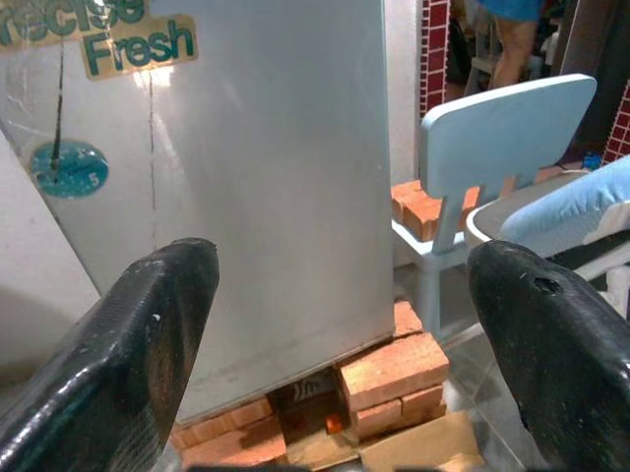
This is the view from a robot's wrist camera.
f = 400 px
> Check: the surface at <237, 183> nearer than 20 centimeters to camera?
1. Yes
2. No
2
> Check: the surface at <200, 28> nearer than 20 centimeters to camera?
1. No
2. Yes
1
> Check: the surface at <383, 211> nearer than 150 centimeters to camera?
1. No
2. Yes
2
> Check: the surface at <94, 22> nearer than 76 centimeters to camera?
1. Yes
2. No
1
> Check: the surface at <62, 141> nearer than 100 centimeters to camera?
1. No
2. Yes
2
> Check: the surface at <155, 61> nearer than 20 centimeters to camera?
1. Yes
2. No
2
